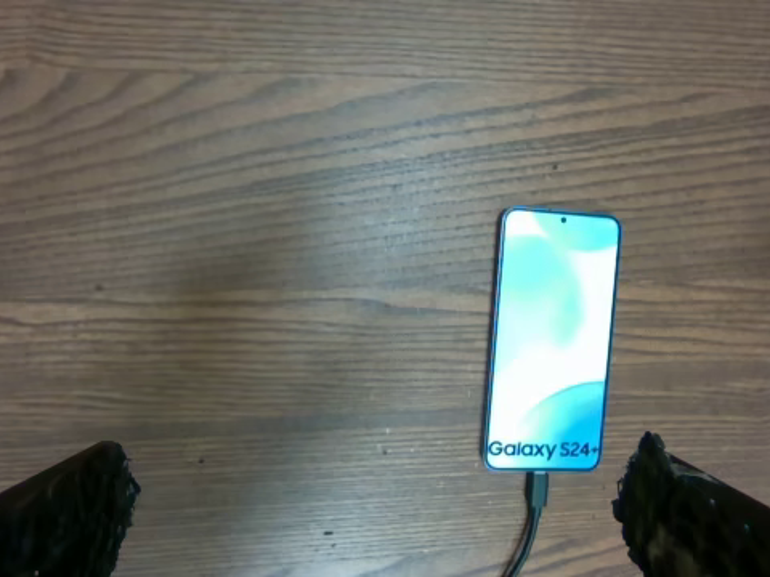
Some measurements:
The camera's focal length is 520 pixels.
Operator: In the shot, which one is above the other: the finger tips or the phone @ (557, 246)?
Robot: The phone @ (557, 246).
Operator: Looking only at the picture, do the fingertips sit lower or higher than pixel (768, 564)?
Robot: Higher.
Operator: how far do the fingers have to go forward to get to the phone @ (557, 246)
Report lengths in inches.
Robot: 8.6
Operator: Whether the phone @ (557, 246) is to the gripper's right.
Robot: Yes.
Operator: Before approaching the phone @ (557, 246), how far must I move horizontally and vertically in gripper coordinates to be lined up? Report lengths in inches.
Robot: right by 4.0, down by 1.6
